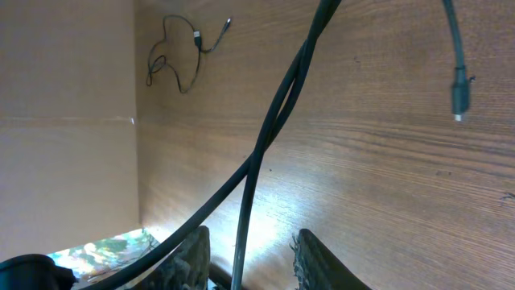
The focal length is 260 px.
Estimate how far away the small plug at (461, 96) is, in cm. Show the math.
Physical size: about 5.2 cm
Opposite edges: (461, 67), (461, 121)
Size in pixels = 121 - 67 = 54 px
Depth = focal length * physical size / size in pixels = 260 * 5.2 / 54 = 25.0 cm
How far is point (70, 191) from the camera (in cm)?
80.2
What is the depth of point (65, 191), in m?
0.79
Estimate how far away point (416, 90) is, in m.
0.28
